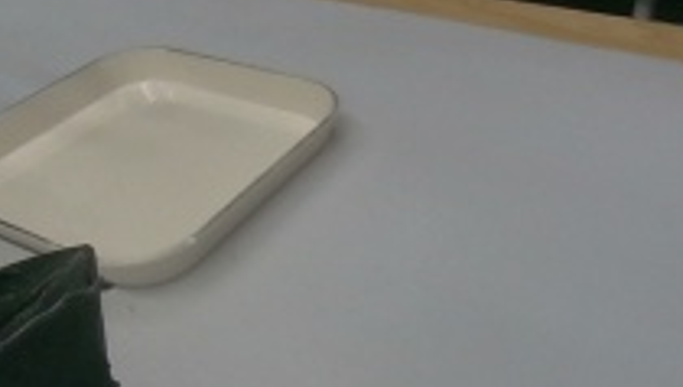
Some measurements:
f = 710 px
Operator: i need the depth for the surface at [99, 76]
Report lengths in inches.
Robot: Around 15.5 in
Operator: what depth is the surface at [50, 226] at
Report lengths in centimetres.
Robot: Around 30.4 cm
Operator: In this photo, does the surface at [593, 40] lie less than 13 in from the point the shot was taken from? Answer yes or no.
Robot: No
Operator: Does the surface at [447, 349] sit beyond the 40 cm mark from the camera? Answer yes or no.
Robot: No
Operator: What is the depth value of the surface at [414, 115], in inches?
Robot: Around 14.2 in
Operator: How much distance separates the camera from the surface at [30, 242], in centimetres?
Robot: Around 28.0 cm
